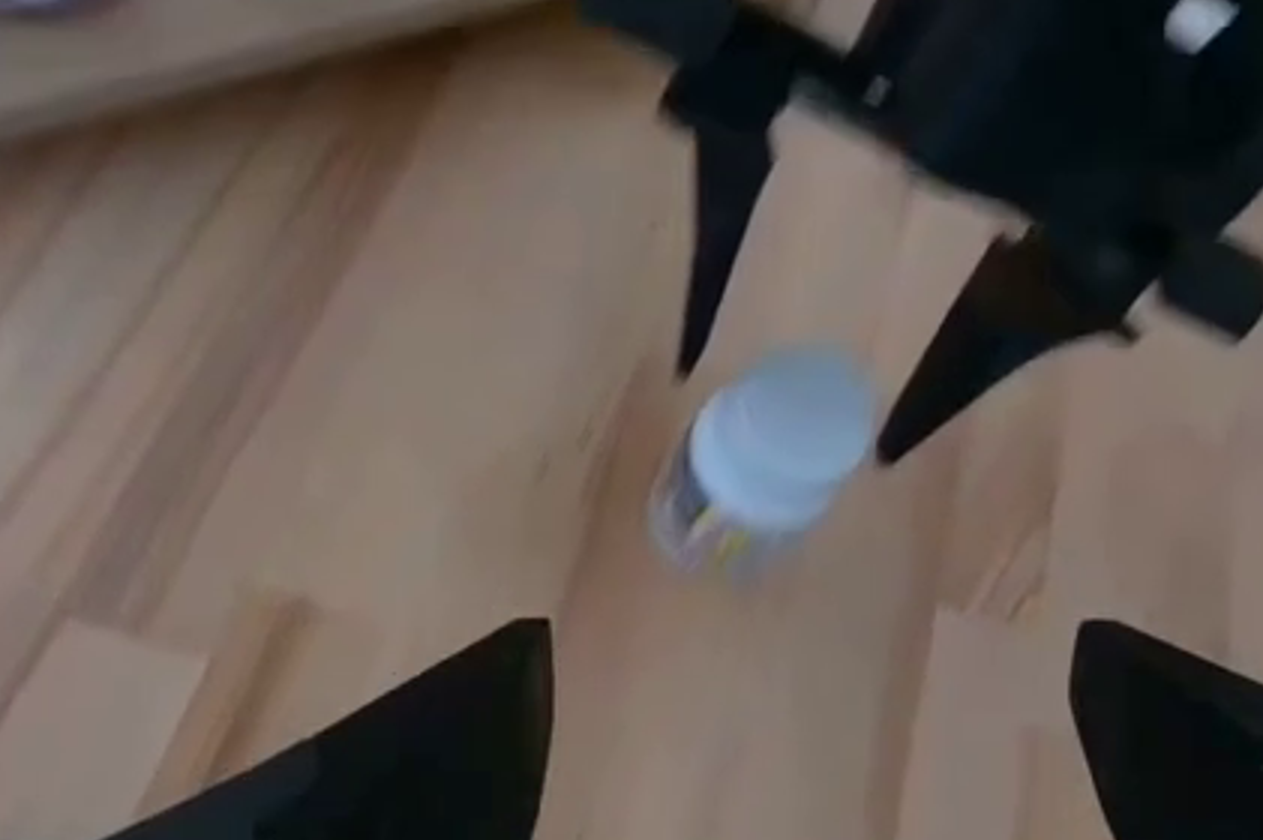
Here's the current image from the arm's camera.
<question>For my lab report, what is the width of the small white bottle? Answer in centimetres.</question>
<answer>Roughly 4.7 centimeters.</answer>
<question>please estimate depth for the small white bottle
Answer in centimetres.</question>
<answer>Roughly 27.3 centimeters.</answer>
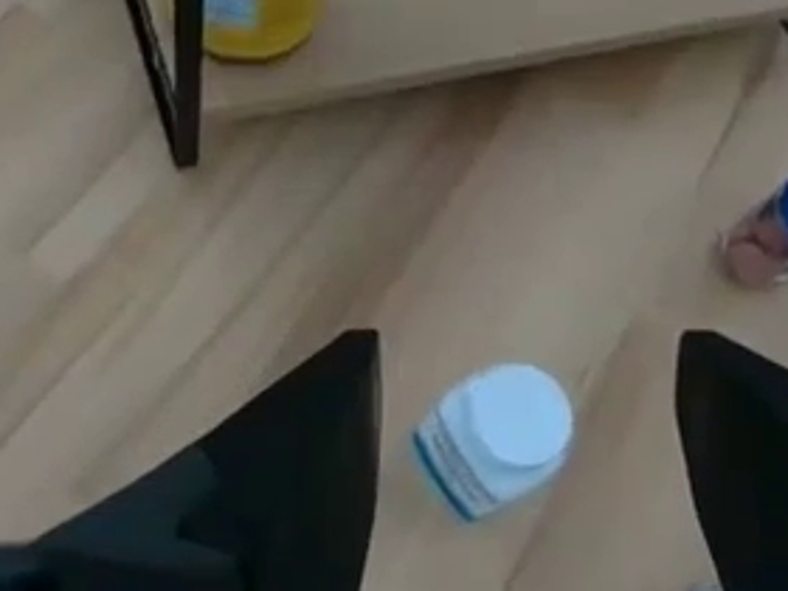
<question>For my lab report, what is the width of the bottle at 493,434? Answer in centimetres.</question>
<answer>Roughly 4.9 centimeters.</answer>
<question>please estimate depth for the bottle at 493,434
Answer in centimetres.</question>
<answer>Roughly 33.3 centimeters.</answer>
